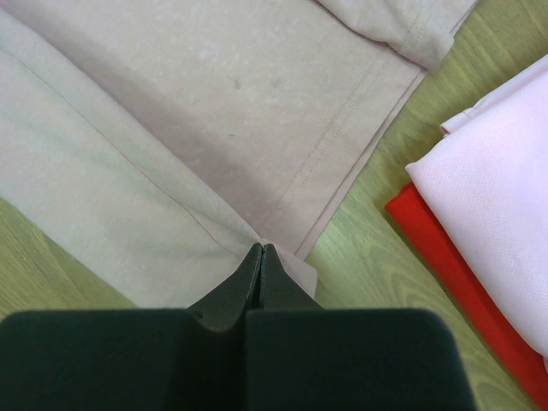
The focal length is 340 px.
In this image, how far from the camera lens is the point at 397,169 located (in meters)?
0.211

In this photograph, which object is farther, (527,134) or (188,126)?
(188,126)

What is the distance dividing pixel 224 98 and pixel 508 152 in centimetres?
15.5

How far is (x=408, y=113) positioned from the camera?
210 mm

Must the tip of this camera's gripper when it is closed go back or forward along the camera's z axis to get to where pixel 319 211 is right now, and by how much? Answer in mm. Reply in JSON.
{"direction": "forward", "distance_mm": 58}

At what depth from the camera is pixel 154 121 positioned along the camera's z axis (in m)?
0.202

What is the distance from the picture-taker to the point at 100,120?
0.622 feet

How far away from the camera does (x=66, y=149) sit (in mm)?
196

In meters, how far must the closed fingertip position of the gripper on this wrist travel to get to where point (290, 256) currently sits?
0.059

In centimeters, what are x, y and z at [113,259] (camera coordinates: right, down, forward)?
(-9.8, 3.2, 20.1)

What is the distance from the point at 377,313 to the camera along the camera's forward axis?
34mm

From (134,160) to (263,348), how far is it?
18.4cm

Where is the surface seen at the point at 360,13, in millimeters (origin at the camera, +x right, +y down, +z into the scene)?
(51, -116, 200)

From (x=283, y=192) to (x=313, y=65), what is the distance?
3.13 inches

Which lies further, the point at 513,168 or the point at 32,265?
the point at 32,265

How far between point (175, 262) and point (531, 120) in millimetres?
202

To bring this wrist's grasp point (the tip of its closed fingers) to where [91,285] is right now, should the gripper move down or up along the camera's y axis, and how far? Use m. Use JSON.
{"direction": "down", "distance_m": 0.029}

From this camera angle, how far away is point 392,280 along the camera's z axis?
0.214m

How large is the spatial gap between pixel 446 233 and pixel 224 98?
0.150 meters

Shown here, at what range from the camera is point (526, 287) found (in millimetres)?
161

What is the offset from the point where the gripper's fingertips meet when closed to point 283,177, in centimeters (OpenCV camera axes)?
(1.1, -3.8, 5.7)

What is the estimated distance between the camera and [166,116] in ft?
0.663

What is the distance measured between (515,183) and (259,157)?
0.135m

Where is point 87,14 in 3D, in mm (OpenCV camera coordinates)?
(-112, -115, 198)

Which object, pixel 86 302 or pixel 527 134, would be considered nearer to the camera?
pixel 527 134
